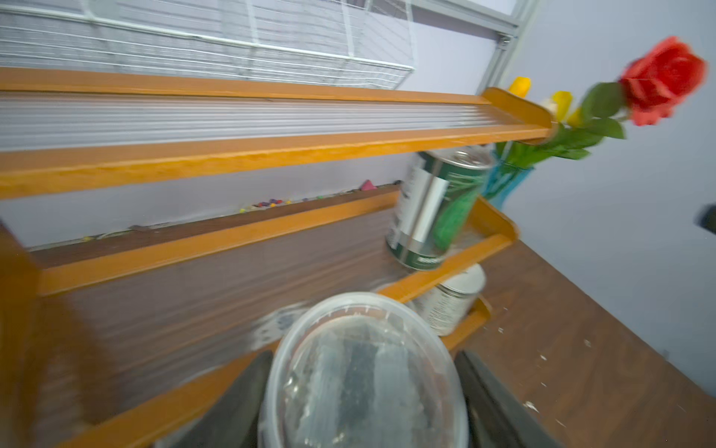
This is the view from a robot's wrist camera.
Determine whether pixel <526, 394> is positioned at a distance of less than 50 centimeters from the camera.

yes

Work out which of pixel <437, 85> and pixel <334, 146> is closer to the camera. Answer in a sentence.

Of pixel <437, 85> and pixel <334, 146>, the one in front from the camera's view is pixel <334, 146>.

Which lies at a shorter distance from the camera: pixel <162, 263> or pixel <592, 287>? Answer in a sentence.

When pixel <162, 263> and pixel <592, 287> are compared by distance to the camera, the closer is pixel <162, 263>.

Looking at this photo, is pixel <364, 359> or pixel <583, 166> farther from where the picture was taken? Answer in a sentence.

Between pixel <364, 359> and pixel <583, 166>, the one lying at greater depth is pixel <583, 166>.

